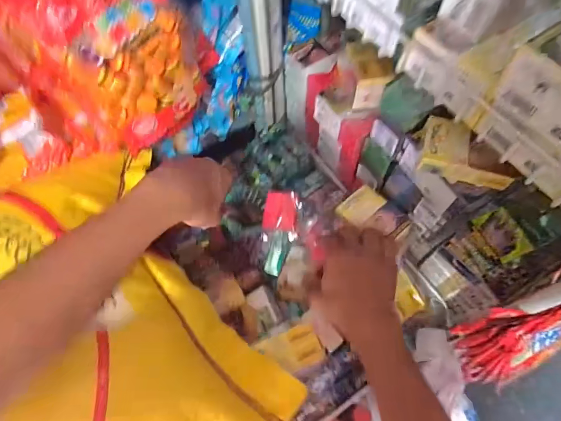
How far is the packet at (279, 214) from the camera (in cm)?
53.0
